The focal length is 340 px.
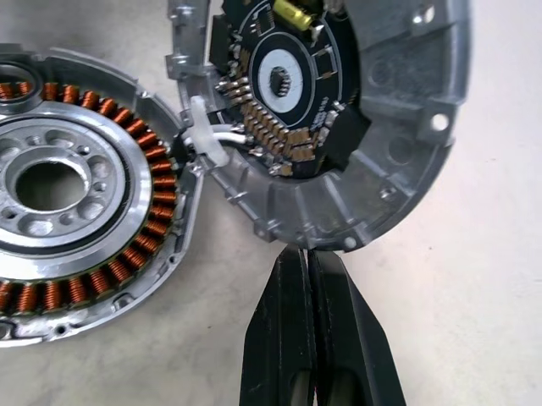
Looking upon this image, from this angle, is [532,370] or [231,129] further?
[532,370]

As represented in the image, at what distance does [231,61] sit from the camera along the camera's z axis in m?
0.099

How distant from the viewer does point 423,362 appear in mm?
124

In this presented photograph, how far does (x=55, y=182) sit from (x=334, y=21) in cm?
10.5

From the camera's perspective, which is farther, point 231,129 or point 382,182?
point 231,129

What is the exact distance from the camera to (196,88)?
10.3 centimetres

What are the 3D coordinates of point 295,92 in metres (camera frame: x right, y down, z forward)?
(0.008, -0.029, 0.086)

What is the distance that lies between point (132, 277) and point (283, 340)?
6.4 centimetres

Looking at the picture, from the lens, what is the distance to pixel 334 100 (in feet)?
0.248

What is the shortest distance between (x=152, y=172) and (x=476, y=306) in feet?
0.493

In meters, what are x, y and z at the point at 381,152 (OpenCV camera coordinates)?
(0.023, -0.010, 0.066)

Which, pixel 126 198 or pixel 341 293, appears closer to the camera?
pixel 341 293

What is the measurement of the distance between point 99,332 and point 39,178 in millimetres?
57

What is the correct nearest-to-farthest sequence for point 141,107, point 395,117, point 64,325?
point 395,117, point 64,325, point 141,107

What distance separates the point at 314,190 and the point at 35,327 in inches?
3.49

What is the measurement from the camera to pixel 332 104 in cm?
7.6

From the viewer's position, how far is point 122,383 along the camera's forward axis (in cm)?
10.2

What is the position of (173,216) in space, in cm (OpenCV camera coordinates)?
(-3.3, 0.5, 11.7)

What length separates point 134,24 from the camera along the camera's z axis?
5.70 inches

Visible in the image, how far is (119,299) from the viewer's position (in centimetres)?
10.5

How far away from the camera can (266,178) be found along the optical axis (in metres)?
0.096

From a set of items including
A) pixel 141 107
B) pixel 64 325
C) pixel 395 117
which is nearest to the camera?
pixel 395 117

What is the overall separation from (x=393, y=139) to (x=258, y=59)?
48 mm
